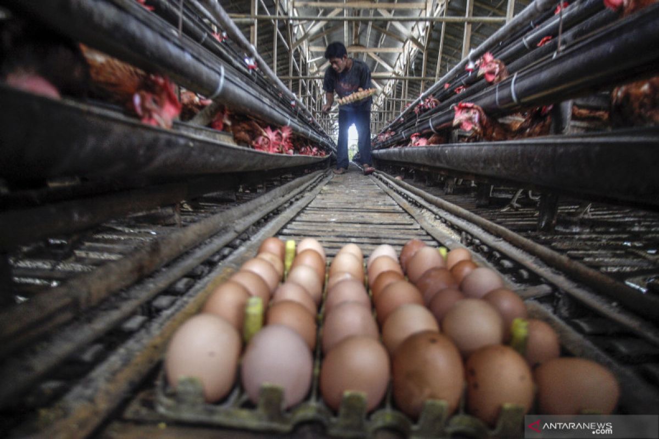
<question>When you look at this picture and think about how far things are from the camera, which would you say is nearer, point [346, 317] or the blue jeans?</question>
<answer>point [346, 317]</answer>
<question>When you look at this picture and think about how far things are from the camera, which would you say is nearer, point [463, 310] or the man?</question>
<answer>point [463, 310]</answer>
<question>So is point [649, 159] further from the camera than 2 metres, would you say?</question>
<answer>nope</answer>
